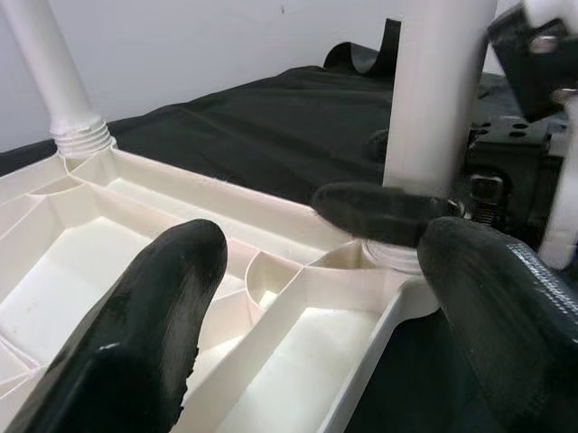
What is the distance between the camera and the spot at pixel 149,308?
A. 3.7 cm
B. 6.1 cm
B
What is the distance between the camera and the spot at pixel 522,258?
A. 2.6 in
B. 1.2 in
A
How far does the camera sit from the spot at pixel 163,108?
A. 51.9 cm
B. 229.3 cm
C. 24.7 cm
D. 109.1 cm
A
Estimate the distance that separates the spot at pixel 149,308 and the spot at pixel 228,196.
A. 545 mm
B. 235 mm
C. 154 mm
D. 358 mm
B
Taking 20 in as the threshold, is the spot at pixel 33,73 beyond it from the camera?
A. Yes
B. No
B
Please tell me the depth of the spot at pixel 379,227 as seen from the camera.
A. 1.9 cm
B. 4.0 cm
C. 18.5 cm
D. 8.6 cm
C
